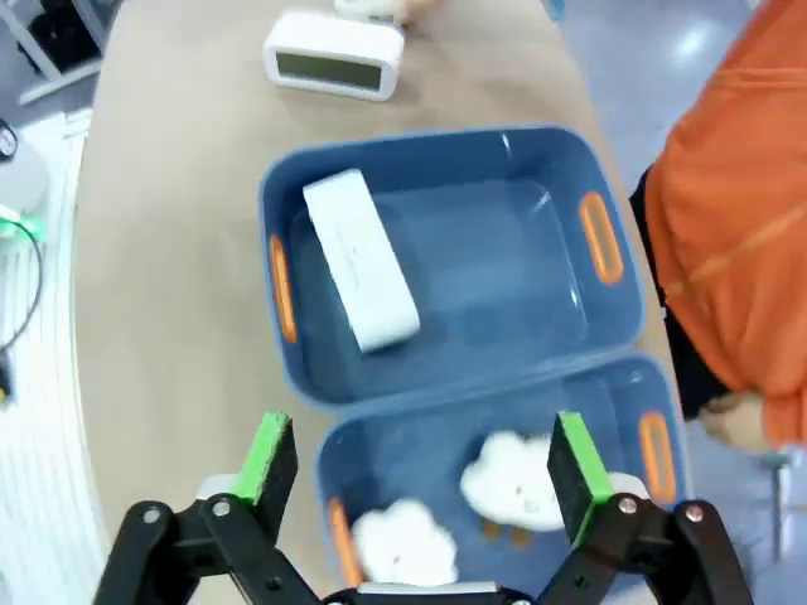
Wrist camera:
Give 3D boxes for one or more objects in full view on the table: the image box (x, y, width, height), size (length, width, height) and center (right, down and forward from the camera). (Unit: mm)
1. white digital clock: [264, 10, 141, 91], [135, 57, 72], [-69, -249, 422] mm

